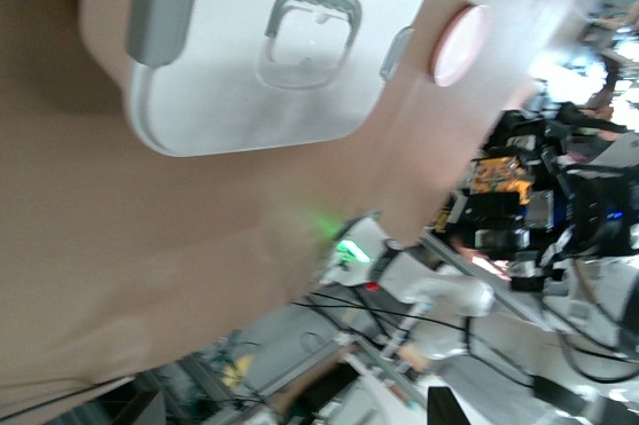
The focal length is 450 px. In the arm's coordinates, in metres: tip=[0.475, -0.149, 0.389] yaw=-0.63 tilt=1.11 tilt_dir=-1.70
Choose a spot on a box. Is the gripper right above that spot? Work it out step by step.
Box: at (266, 53)
Where the gripper would land: left of the image
Error right in the image ≈ 0.172 m
Error up in the image ≈ -0.055 m
Image right, in the arm's axes = (cos(yaw), sin(yaw)) = (cos(-0.63), sin(-0.63)) = (0.808, -0.589)
Image up, in the arm's axes = (-sin(yaw), cos(yaw)) = (0.589, 0.808)
Move = error right × image right + error up × image up = 0.172 × (0.808, -0.589) + (-0.055) × (0.589, 0.808) = (0.107, -0.146) m
New position = tip + move = (0.475, -0.149) + (0.107, -0.146) = (0.582, -0.295) m
Distance to move = √(0.107² + (-0.146)²) = 0.181 m
Lined up (within 0.02 m)? 0.181 ≥ 0.02, so no
